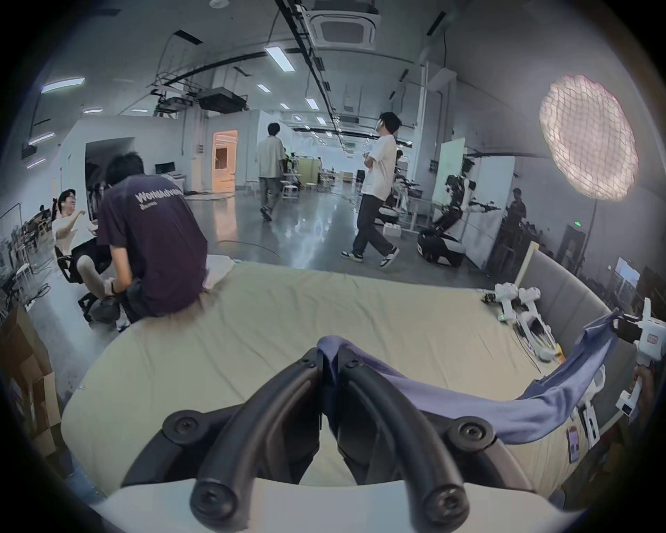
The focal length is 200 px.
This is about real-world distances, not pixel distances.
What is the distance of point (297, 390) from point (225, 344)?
22.39 inches

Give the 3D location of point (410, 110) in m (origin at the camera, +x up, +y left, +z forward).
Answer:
(5.192, -2.540, 4.835)

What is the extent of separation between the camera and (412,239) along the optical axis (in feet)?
10.85

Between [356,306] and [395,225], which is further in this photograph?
[395,225]

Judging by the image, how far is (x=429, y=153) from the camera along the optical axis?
4611 mm

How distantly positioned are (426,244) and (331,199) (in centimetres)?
401.9

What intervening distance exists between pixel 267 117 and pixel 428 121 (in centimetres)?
526.0

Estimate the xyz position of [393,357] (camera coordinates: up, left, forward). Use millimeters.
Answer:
(-279, -185, 552)

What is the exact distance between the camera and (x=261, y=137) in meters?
5.45

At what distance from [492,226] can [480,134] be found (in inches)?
209.69

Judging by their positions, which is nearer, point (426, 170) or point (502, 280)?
point (502, 280)

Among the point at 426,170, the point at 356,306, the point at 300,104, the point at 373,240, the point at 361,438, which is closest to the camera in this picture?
the point at 361,438

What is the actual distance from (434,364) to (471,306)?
51.1 centimetres

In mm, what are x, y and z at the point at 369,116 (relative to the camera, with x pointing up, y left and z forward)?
(5463, -1296, 5696)

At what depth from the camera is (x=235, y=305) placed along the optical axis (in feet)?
2.21

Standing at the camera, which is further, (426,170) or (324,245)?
(426,170)

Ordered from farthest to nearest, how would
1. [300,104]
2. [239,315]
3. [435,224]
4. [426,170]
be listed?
[300,104] → [426,170] → [435,224] → [239,315]

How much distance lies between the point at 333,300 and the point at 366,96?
7.86 m

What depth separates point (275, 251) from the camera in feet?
7.53

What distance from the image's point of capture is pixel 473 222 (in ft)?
8.97

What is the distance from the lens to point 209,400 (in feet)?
1.12

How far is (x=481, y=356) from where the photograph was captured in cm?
55.0

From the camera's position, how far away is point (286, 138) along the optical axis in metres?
5.94
